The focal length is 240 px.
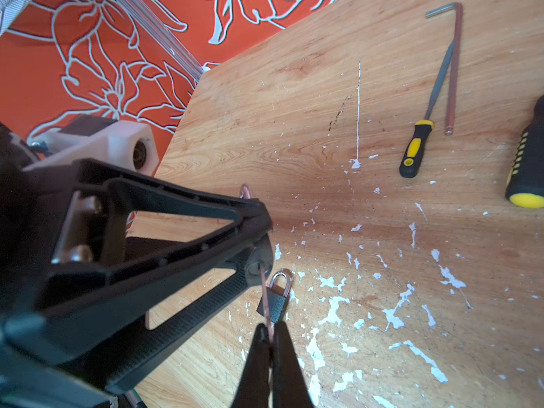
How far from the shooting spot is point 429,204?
0.222 m

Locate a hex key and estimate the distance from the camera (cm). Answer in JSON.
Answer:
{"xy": [453, 68], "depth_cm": 25.7}

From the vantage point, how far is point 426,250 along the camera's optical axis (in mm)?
209

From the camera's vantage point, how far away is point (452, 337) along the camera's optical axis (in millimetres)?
178

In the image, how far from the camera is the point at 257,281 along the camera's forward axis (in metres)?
0.120

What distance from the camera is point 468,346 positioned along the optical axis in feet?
0.563

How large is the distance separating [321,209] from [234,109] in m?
0.350

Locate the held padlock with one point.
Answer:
(274, 304)

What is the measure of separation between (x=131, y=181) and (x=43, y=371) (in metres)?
0.061

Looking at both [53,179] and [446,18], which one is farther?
[446,18]

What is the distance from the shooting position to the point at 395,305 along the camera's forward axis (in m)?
0.207

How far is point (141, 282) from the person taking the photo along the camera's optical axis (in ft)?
0.234

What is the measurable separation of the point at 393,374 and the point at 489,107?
0.798 ft

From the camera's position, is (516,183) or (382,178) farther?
(382,178)

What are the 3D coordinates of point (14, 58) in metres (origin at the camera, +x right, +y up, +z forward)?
(-0.533, 0.283, 0.481)

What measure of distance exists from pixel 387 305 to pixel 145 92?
2.512ft

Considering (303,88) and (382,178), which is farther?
(303,88)

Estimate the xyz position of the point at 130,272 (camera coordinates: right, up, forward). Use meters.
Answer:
(-0.044, -0.020, 0.073)

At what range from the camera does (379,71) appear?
323 millimetres
